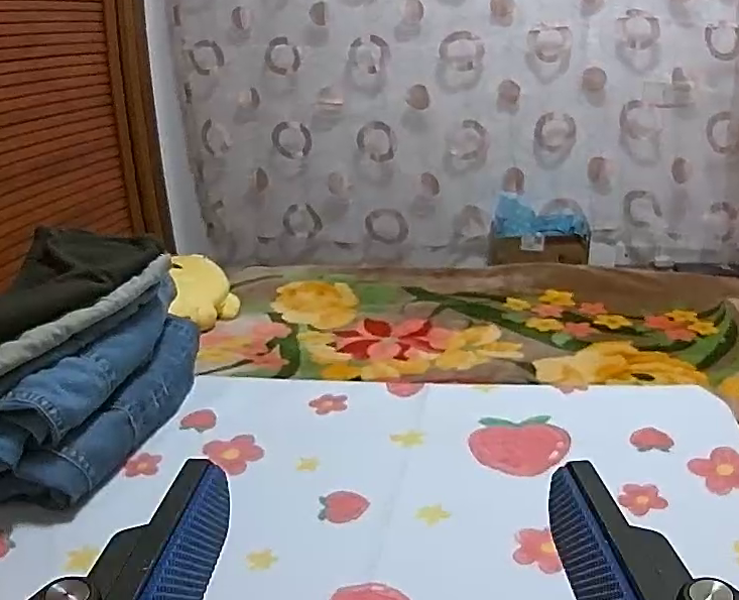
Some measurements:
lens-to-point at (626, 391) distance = 53 cm
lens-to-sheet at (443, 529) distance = 40 cm
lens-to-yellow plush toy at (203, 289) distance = 131 cm
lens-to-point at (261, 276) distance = 161 cm
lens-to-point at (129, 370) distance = 45 cm
